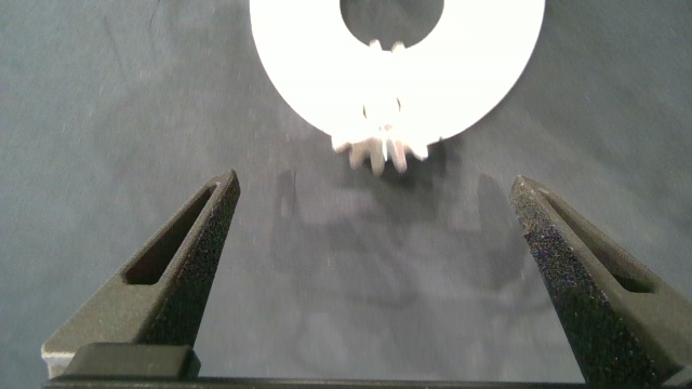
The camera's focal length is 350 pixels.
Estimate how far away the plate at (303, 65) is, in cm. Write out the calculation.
Actual span ≈ 12.1 cm
Edge pixels: (269, 78), (518, 78)
Apparent span = 518 - 269 = 249 px
Distance from the camera = focal length · actual span / apparent span = 350 · 12.1 / 249 = 17.0 cm
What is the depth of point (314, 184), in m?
0.19
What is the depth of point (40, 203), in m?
0.20
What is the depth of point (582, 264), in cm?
8.5
